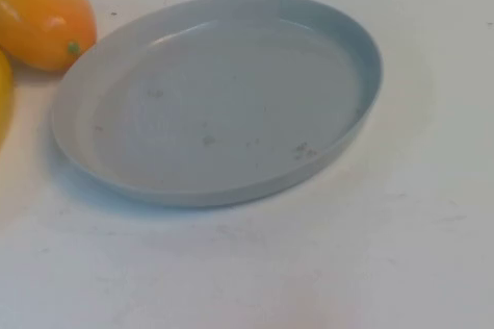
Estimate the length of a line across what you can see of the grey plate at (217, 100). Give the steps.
True size: about 19.2 cm
Edge pixels: (52, 115), (379, 85)
Apparent size = sqrt((379 - 52)^2 + (115 - 85)^2) = 328 px
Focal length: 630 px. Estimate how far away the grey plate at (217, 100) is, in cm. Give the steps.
Distance = focal length * true size / apparent size = 630 * 19.2 / 328 = 36.9 cm
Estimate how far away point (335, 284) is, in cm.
28.6
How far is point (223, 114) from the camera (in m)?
0.380
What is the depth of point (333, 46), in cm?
41.9
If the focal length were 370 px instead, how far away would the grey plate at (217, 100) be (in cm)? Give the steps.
Distance = focal length * true size / apparent size = 370 * 19.2 / 328 = 21.7 cm
